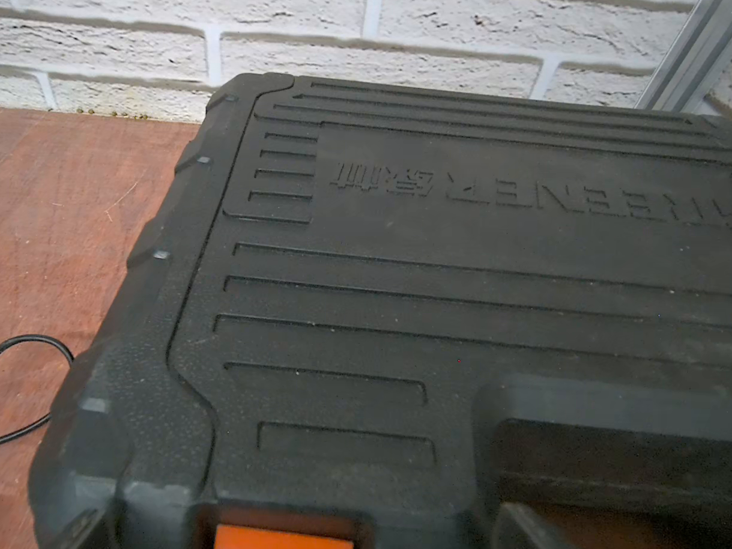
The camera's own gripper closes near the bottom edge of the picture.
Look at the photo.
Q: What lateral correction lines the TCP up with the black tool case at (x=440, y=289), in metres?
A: Measured sideways from the fingers, the position of the black tool case at (x=440, y=289) is 0.047 m right.
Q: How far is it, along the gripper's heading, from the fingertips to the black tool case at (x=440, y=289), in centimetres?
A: The fingertips would draw even with the black tool case at (x=440, y=289) after a forward move of 7.1 cm.
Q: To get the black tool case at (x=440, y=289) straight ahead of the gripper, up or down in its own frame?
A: For pointing at the black tool case at (x=440, y=289), the required vertical shift in gripper coordinates is up.
